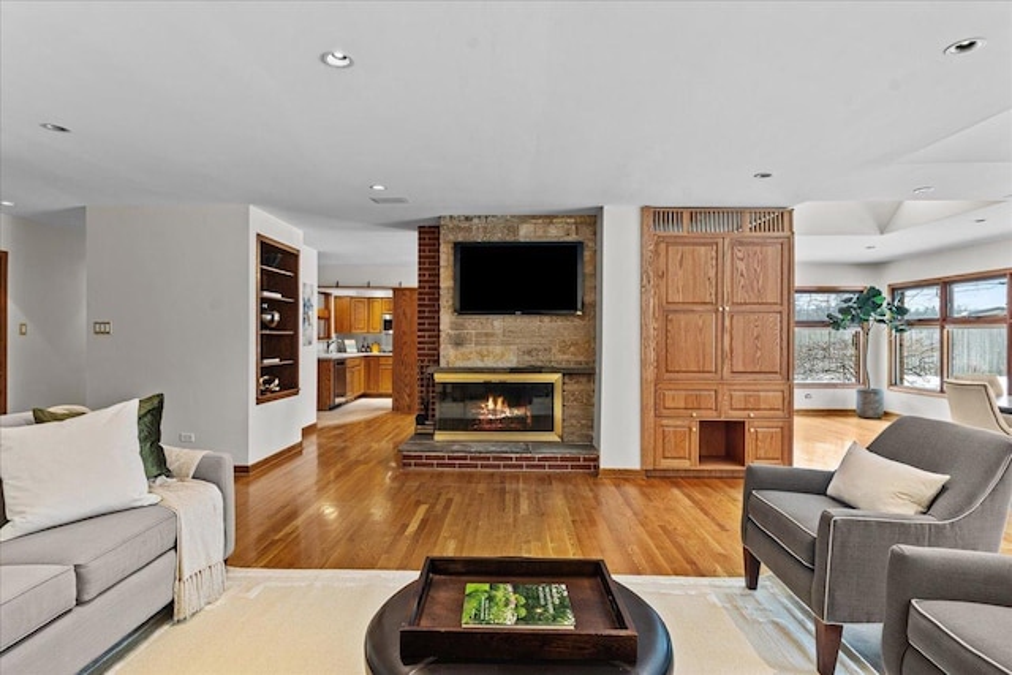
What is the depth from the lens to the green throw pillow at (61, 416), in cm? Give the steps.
Edges: (32, 412), (86, 412)
Real span across the line of sight ≈ 24.4 cm
Span in pixels = 86 − 32 = 54 px
Focal length ≈ 540 px
Depth = focal length × real span ÷ span in pixels = 540 × 24.4 ÷ 54 = 244.0 cm
